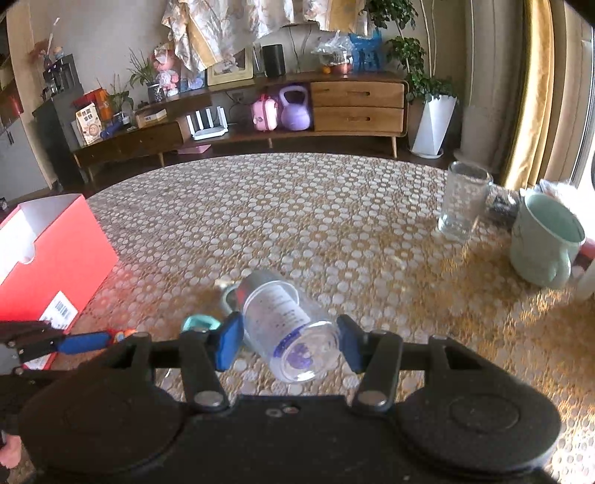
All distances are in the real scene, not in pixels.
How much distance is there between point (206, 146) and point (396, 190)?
5.973 ft

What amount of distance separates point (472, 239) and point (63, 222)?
0.471 m

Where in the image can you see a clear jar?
(286, 327)

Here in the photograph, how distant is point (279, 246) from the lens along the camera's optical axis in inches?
12.08

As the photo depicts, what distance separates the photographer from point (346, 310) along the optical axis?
0.236 m

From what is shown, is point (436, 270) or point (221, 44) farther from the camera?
point (221, 44)

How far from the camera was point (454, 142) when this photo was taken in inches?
58.00

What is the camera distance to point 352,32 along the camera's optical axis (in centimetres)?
116.8

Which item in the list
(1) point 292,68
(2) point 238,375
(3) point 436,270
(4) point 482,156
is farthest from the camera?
(1) point 292,68

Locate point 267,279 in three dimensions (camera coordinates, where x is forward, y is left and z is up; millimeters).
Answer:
(146, 13, -13)

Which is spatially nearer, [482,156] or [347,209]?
[347,209]

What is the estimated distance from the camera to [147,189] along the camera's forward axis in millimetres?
467

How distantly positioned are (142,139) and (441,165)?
193.4cm

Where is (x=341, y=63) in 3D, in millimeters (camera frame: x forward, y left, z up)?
(1247, -269, 1042)

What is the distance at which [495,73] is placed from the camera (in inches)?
35.23

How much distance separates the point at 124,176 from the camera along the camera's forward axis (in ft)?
5.956

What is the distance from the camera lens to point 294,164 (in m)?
0.452

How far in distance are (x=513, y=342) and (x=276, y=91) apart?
1636 mm
